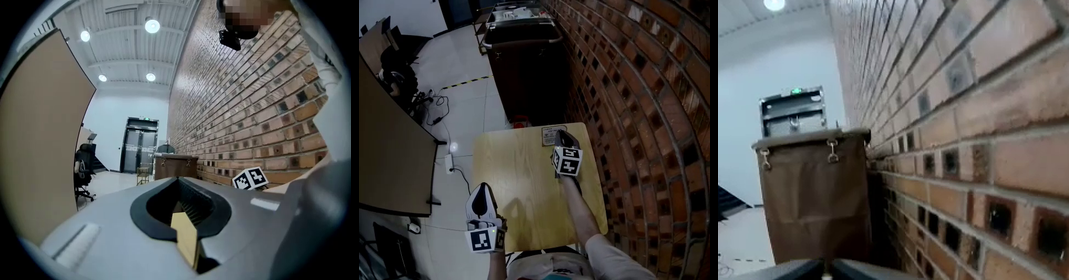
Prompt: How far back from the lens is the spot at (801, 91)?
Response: 402.2 cm

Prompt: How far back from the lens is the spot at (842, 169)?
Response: 48.1 cm

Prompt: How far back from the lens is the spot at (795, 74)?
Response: 403.2 cm

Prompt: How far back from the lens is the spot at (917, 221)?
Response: 41.3 cm

